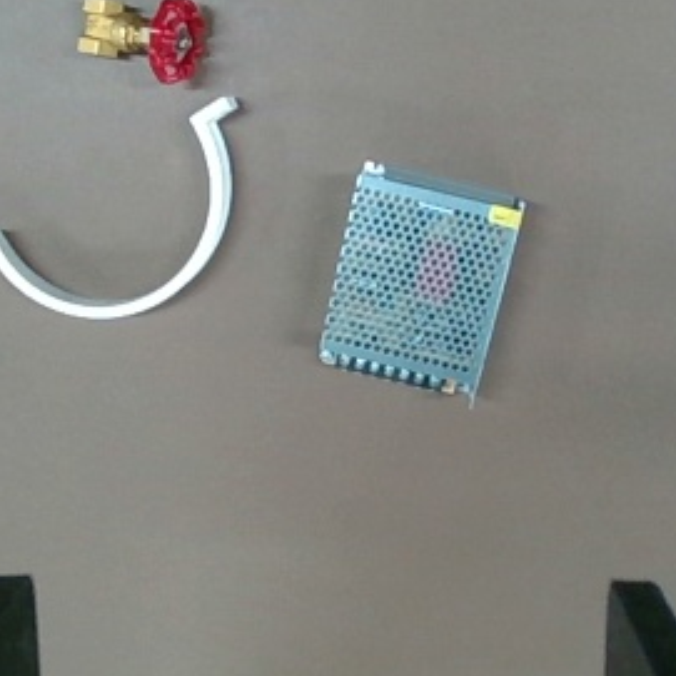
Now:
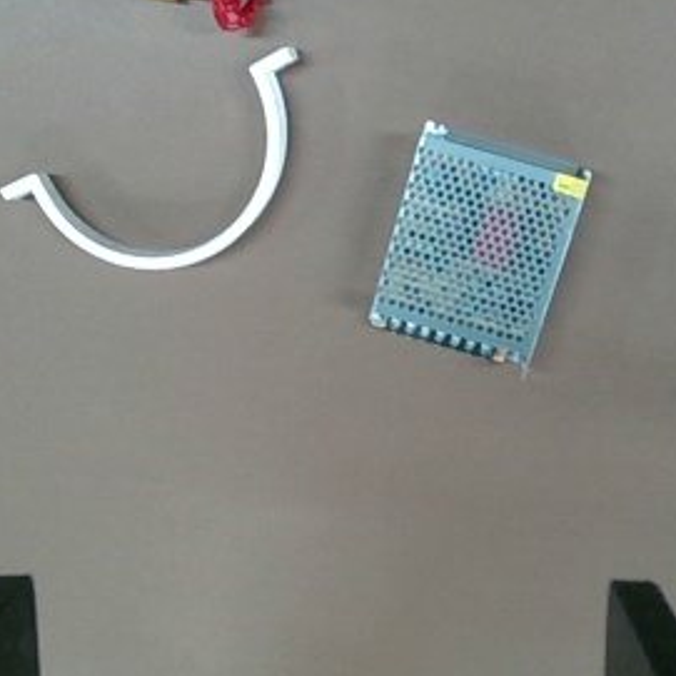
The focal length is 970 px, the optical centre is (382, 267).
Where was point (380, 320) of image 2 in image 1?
[330, 357]
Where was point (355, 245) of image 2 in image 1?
[302, 285]
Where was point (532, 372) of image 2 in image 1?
[480, 401]
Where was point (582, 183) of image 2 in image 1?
[516, 213]
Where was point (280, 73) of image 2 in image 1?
[221, 122]
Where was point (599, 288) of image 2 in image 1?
[543, 315]
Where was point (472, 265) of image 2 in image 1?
[415, 299]
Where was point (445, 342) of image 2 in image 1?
[394, 376]
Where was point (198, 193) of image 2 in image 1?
[147, 241]
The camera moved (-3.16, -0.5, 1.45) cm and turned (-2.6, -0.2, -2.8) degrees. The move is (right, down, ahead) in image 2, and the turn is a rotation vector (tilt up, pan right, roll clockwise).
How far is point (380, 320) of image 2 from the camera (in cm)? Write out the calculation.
Match in image 1: (330, 357)
Lens distortion: small
Without the rotation = (330, 357) rotated by (2.6, 0.2, 2.8) degrees = (330, 310)
Parallax in x = 330 - 380 = -50 px
Pixels from centre = 330 - 382 = -52 px
Depth = (focal length · move right - pixels from centre · move ahead) / parallax = (970 · (-3.16) - (-52) · 1.45) / (-50) = (-3065.2 - (-75.4)) / (-50) = -2989.8 / (-50) = 59.8 cm
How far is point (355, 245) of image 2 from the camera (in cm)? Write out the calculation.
Match in image 1: (302, 285)
Lens distortion: small
Without the rotation = (302, 285) rotated by (2.6, 0.2, 2.8) degrees = (306, 237)
Parallax in x = 306 - 355 = -49 px
Pixels from centre = 306 - 382 = -76 px
Depth = (focal length · move right - pixels from centre · move ahead) / parallax = (970 · (-3.16) - (-76) · 1.45) / (-49) = (-3065.2 - (-110.2)) / (-49) = -2955 / (-49) = 60.3 cm
